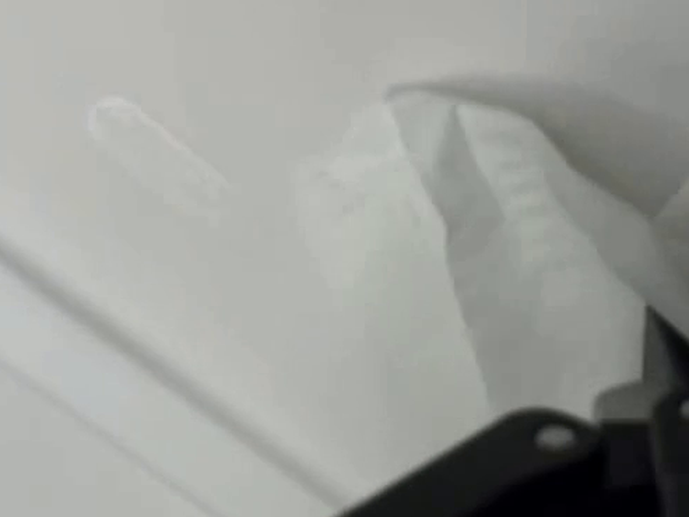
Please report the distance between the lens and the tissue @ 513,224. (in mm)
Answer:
172 millimeters.
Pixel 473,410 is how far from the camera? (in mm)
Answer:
201 millimeters.
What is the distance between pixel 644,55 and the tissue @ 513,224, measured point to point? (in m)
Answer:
0.036 meters.
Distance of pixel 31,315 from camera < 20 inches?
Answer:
Yep.
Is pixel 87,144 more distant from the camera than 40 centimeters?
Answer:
Nope.
